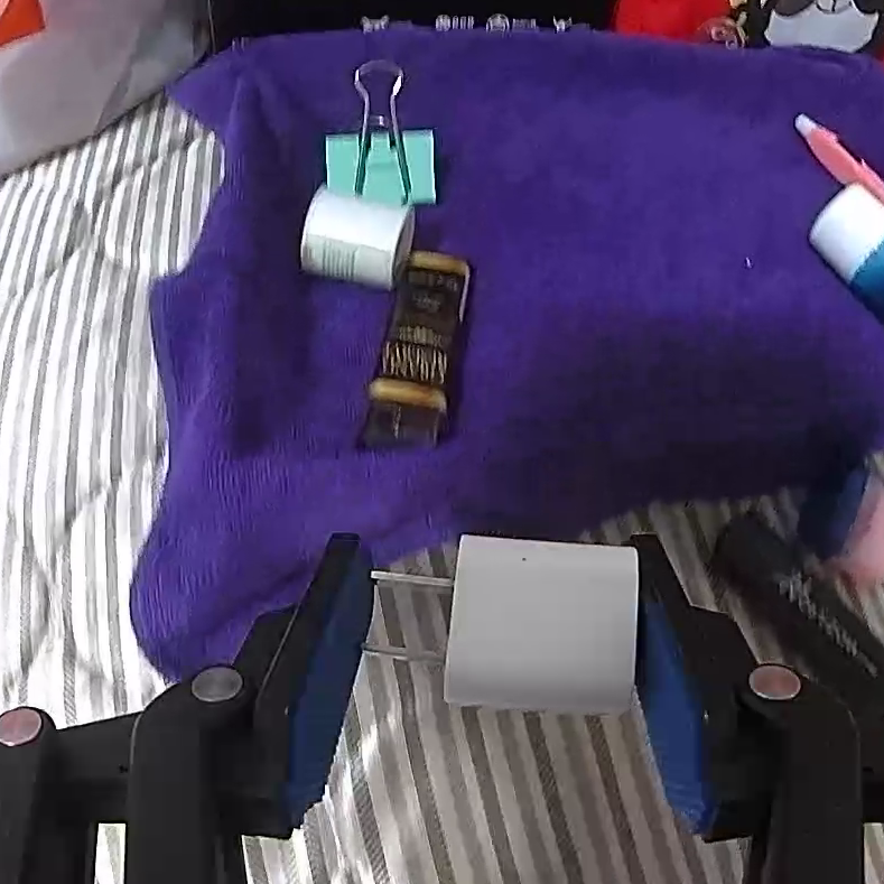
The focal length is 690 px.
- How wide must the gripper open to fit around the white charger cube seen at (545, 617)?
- 2.8 centimeters
